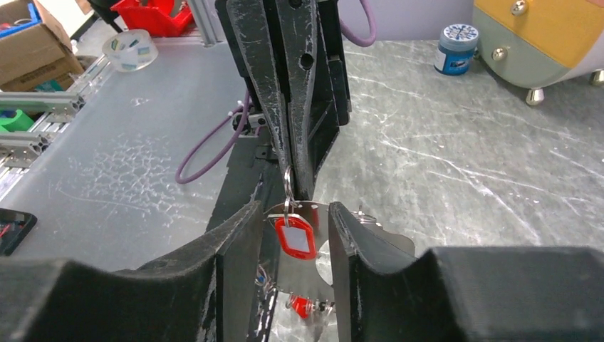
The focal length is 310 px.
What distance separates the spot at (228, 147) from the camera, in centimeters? 52.5
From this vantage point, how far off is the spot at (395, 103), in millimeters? 556
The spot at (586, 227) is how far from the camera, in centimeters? 38.1
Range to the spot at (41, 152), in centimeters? 57.9
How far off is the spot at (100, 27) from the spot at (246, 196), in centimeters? 325.0
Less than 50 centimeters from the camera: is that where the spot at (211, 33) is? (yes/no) no
